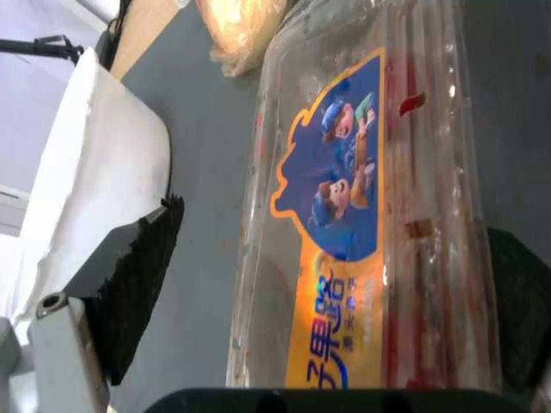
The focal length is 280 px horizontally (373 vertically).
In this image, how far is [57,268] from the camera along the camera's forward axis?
0.227 meters

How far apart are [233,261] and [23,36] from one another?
0.998 metres

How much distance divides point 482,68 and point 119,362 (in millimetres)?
167

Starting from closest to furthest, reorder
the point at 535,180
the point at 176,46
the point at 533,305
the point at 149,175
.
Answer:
1. the point at 533,305
2. the point at 535,180
3. the point at 149,175
4. the point at 176,46

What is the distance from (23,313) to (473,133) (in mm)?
323

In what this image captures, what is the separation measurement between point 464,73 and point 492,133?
0.025 meters

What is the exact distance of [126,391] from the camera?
28.7cm

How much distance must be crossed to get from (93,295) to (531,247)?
14.5 cm

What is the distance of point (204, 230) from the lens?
0.250 metres

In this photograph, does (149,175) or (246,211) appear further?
(149,175)

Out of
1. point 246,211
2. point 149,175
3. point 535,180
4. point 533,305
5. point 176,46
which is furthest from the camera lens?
point 176,46

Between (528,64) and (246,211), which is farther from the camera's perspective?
(246,211)

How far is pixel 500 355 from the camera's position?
81mm

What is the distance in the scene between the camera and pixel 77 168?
0.723 ft

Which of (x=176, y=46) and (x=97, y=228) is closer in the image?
(x=97, y=228)

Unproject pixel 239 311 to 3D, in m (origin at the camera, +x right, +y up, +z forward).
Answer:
(-0.026, -0.056, 0.196)

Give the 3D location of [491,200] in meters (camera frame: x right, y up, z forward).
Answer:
(0.087, 0.001, 0.114)

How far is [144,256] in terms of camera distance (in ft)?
0.317

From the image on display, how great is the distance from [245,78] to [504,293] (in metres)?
0.225

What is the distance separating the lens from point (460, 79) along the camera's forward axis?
12.6cm

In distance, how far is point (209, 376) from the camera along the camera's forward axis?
0.682 feet

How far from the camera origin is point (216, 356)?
0.207 metres

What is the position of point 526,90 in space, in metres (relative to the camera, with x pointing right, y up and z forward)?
(0.102, 0.035, 0.114)
